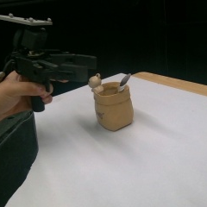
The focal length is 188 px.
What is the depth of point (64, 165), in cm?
30.1
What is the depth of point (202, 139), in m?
0.31
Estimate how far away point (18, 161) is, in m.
0.07
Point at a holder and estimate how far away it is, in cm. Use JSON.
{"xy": [114, 107], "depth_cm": 35.0}
